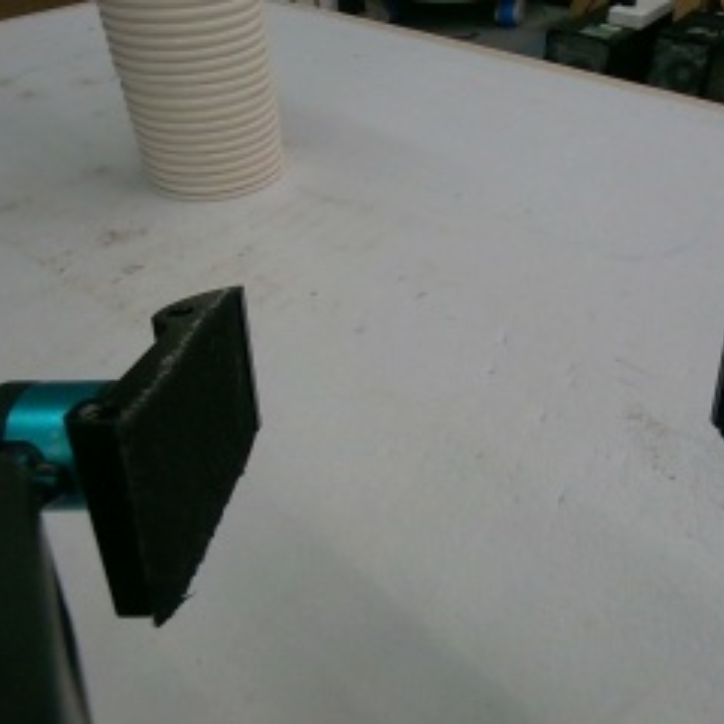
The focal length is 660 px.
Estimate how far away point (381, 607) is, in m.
0.171
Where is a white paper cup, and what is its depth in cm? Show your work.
Pixel: (188, 43)
Edge pixels: (128, 104), (271, 83)
Apparent size = √((271 - 128)² + (104 - 83)²) = 145 px
True size ≈ 6.8 cm
Distance from the camera = focal length · true size / apparent size = 660 · 6.8 / 145 = 31.0 cm
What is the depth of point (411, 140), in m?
0.388
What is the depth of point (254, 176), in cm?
33.4
